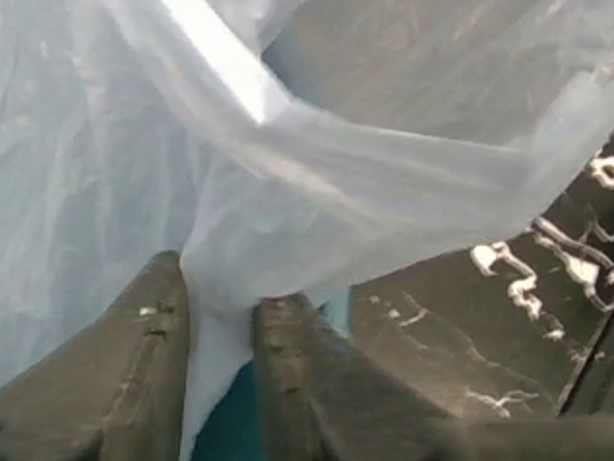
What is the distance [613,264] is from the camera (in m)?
0.529

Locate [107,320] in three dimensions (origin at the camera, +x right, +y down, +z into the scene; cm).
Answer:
(-2.6, 1.2, 10.9)

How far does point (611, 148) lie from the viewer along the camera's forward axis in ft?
1.841

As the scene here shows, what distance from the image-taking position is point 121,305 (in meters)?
0.116

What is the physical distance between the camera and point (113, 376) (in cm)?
9.0

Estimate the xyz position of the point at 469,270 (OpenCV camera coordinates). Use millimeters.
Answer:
(94, 23, 508)

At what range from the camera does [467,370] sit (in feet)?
1.589

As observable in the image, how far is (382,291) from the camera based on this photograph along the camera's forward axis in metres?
0.491

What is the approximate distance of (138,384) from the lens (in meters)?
0.089

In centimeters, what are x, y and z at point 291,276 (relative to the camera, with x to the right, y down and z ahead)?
(-0.3, 0.7, 13.8)

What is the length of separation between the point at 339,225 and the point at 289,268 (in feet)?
0.035

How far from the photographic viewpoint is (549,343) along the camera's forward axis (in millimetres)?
501

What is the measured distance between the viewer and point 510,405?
1.581 feet
